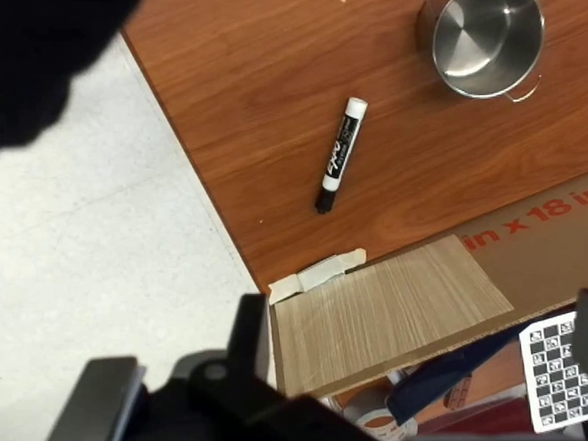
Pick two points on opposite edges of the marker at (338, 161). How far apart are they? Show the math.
Real span: about 12.4 cm
Endpoints: (321, 213), (359, 99)
Span in the image = sqrt((359 - 321)^2 + (213 - 99)^2) = 120 px
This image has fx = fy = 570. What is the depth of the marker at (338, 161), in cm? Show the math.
Distance = focal length * real span / span in the image = 570 * 12.4 / 120 = 58.9 cm
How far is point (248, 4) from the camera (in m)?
0.496
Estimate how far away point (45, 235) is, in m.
1.406
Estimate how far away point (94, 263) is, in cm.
146.1
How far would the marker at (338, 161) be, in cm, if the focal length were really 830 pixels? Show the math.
Distance = focal length * real span / span in the image = 830 * 12.4 / 120 = 85.8 cm
